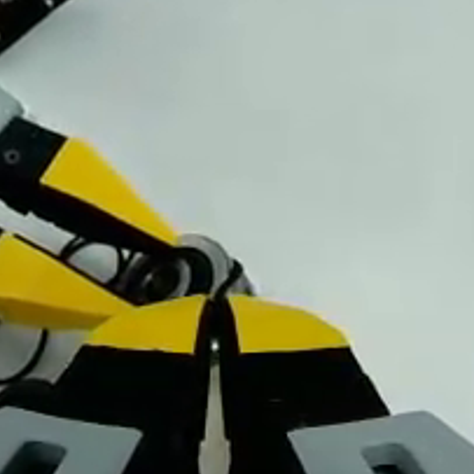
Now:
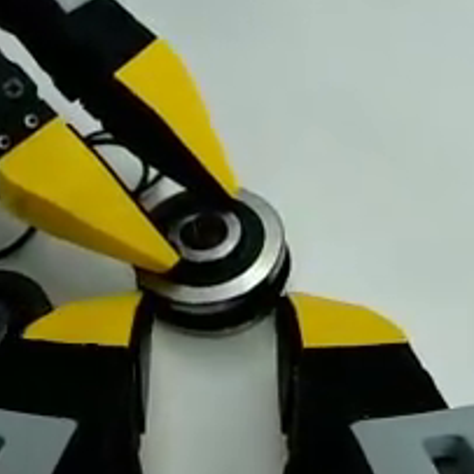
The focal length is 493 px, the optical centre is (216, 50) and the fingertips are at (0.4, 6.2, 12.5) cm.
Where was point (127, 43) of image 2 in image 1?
[43, 151]
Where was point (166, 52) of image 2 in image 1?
[80, 146]
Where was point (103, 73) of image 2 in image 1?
[34, 182]
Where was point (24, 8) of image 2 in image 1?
out of view
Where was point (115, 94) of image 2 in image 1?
[50, 196]
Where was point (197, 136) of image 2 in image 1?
[125, 207]
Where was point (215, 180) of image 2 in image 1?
[155, 237]
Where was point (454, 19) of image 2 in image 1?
[363, 1]
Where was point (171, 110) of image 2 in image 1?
[96, 193]
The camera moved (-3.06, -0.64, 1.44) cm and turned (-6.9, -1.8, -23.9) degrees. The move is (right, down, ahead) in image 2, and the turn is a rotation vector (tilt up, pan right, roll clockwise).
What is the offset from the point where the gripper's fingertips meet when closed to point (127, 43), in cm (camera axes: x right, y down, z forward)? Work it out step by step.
In image 1: (43, 151)
Lens distortion: too large to triangulate
Depth by eye: about 14.0 cm
Right of the camera = (x - centre x) * depth / focal length = (127 - 216) * 14.0 / 493 = -2.5 cm
Down from the camera = (y - centre y) * depth / focal length = (43 - 50) * 14.0 / 493 = -0.2 cm
Offset = (right, down, depth) - fingertips = (-2.5, -0.2, 14.0) - (0.4, 6.2, 12.5) = (-2.9, -6.4, 1.5) cm
Would the fingertips close on that exact spot? no
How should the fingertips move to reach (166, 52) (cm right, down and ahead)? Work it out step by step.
In image 1: (80, 146)
Lens distortion: too large to triangulate
Depth by eye: about 14.3 cm
Right of the camera = (x - centre x) * depth / focal length = (166 - 216) * 14.3 / 493 = -1.5 cm
Down from the camera = (y - centre y) * depth / focal length = (52 - 50) * 14.3 / 493 = 0.1 cm
Offset = (right, down, depth) - fingertips = (-1.5, 0.1, 14.3) - (0.4, 6.2, 12.5) = (-1.9, -6.1, 1.8) cm
Would the fingertips close on that exact spot? no
